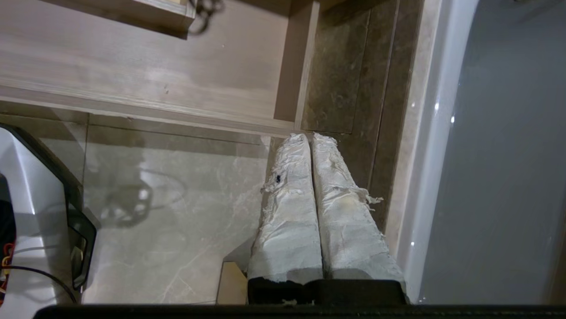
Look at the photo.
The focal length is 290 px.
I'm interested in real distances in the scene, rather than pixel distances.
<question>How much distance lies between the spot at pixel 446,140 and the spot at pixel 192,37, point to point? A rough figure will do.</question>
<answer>Looks like 0.60 m.</answer>
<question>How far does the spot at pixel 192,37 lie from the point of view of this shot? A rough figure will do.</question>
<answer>Estimated at 0.66 m.</answer>
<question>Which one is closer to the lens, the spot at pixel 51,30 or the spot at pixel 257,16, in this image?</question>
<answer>It's the spot at pixel 51,30.</answer>
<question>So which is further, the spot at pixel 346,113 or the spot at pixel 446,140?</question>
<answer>I think the spot at pixel 346,113.</answer>
